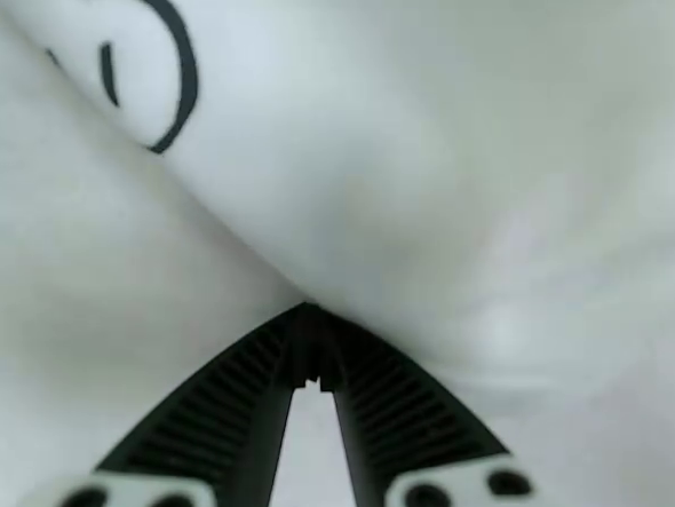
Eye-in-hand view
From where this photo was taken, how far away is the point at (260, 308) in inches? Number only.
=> 5.3
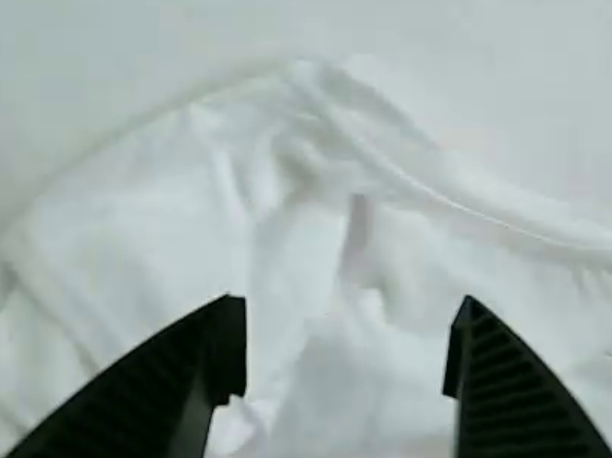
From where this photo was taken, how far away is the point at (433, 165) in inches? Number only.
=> 11.4
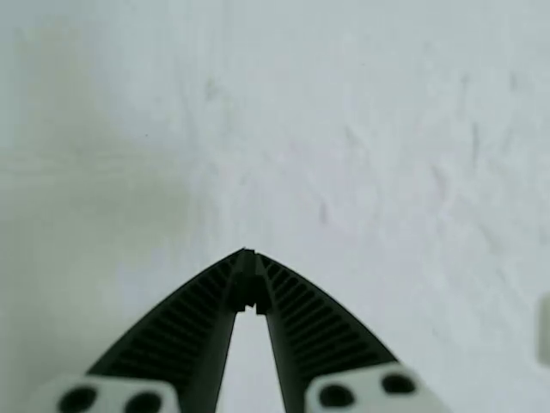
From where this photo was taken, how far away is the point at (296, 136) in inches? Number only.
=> 7.5
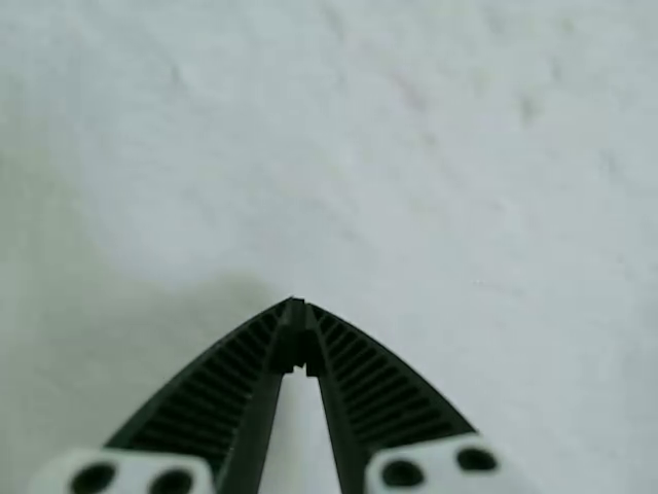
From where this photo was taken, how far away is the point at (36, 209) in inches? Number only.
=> 5.8
